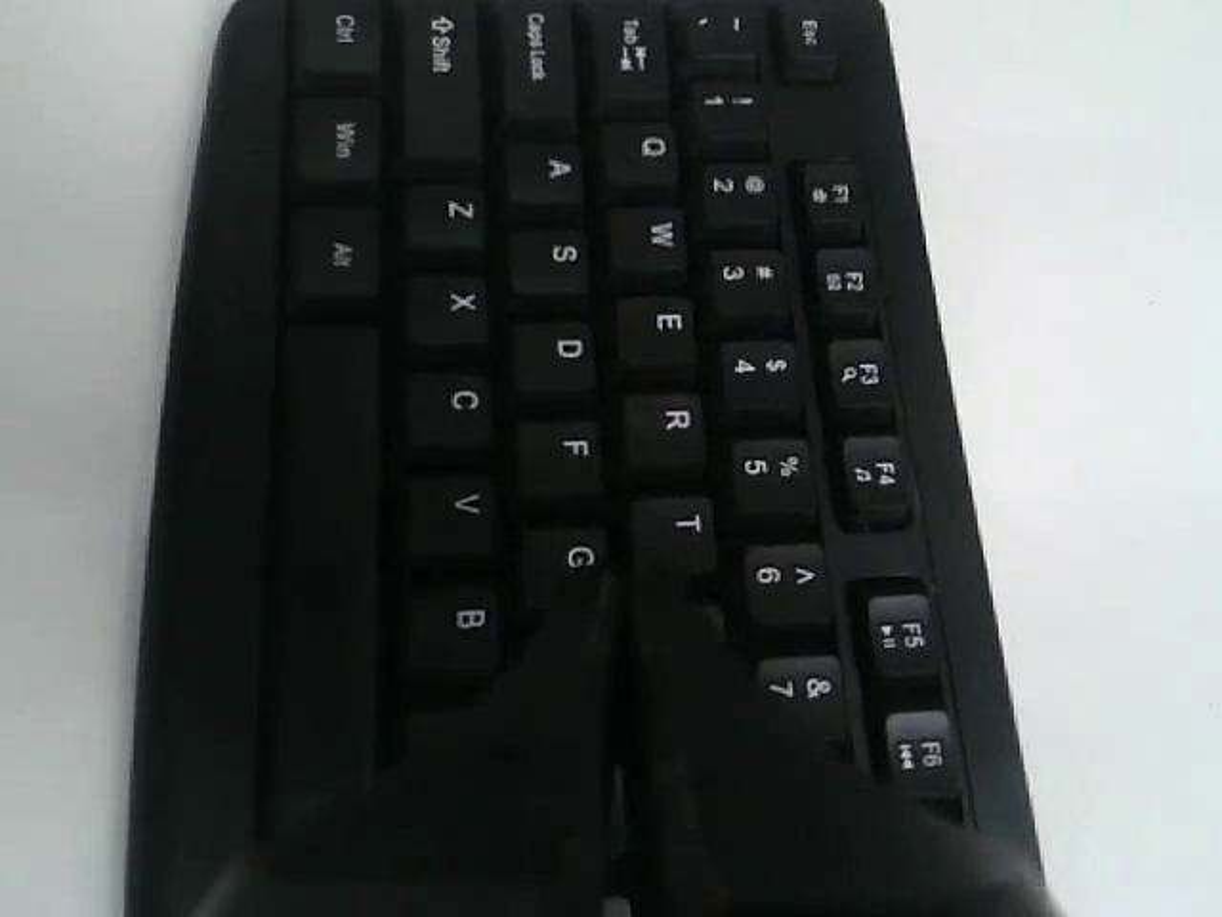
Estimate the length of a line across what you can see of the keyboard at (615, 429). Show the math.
Actual span ≈ 14.4 cm
Edge pixels: (159, 462), (952, 405)
Span in pixels = √((952 - 159)² + (462 - 405)²) = 795 px
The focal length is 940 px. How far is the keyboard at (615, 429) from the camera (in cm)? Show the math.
Depth = focal length · actual span / span in pixels = 940 · 14.4 / 795 = 17.0 cm
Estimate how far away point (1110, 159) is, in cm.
22.5
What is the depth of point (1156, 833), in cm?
18.0
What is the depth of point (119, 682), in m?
0.16
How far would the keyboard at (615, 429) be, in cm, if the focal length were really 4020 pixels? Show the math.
Depth = focal length · actual span / span in pixels = 4020 · 14.4 / 795 = 72.8 cm
